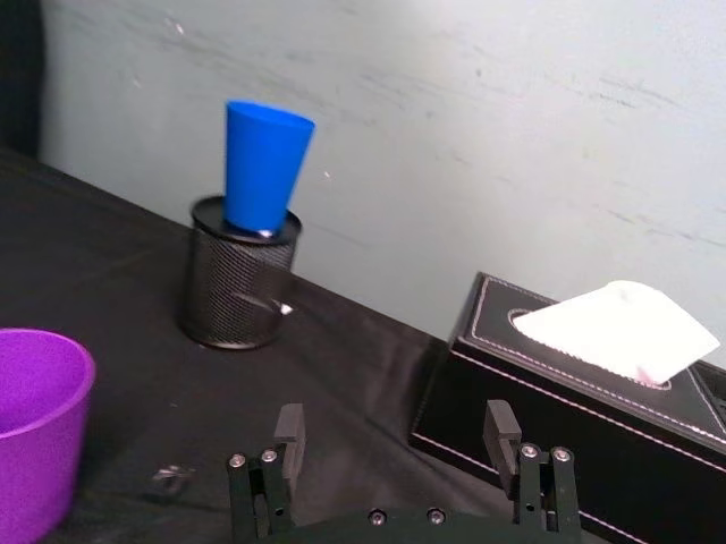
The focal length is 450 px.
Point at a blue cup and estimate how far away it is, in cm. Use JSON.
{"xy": [268, 138], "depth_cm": 28.9}
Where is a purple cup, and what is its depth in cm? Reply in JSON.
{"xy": [47, 368], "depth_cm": 20.1}
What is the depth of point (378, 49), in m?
0.634
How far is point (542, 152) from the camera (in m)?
0.599
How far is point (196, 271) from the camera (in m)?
0.330
